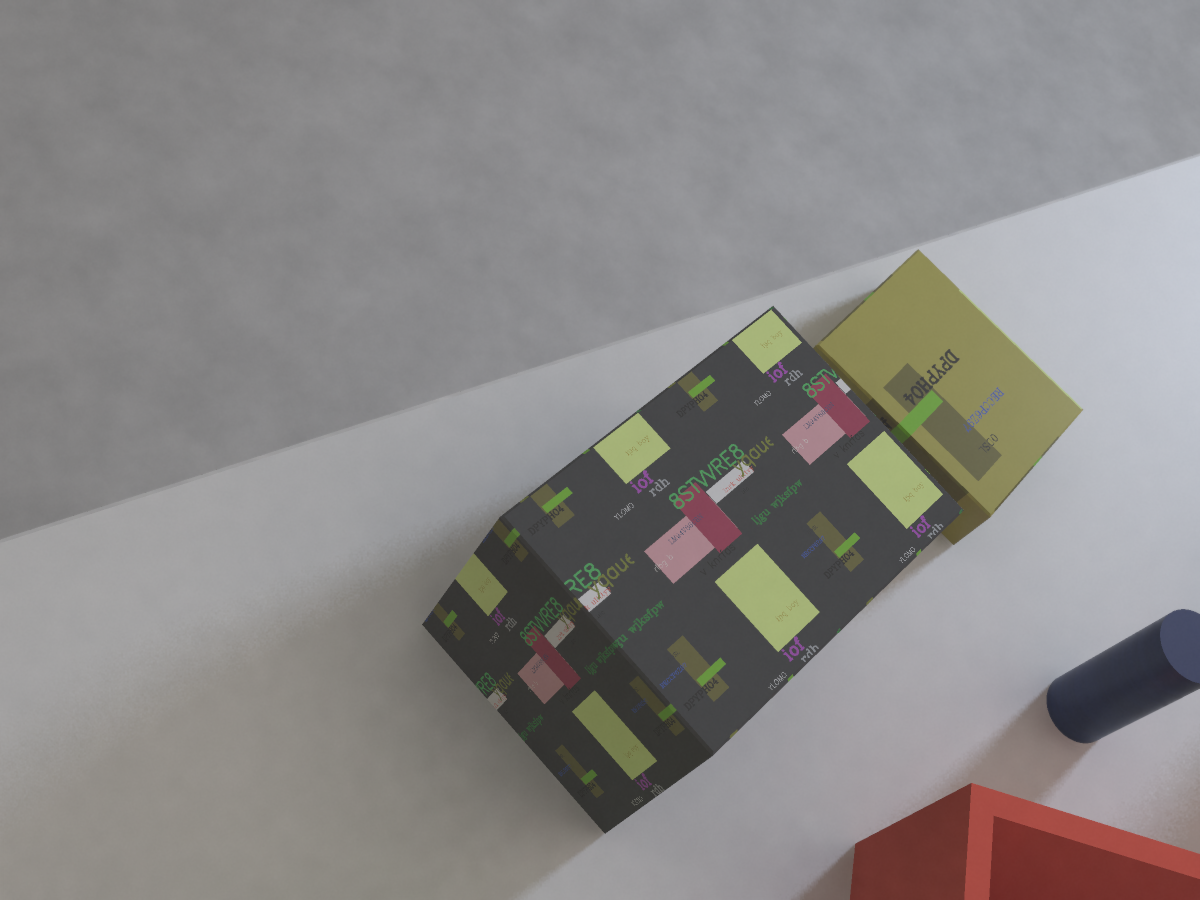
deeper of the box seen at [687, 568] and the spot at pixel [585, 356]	the spot at pixel [585, 356]
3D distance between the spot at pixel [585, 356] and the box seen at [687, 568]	15.0 cm
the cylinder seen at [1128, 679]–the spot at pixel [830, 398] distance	15.1 cm
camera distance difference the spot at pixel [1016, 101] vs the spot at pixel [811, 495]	138.8 cm
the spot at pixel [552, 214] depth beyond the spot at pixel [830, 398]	107.2 cm
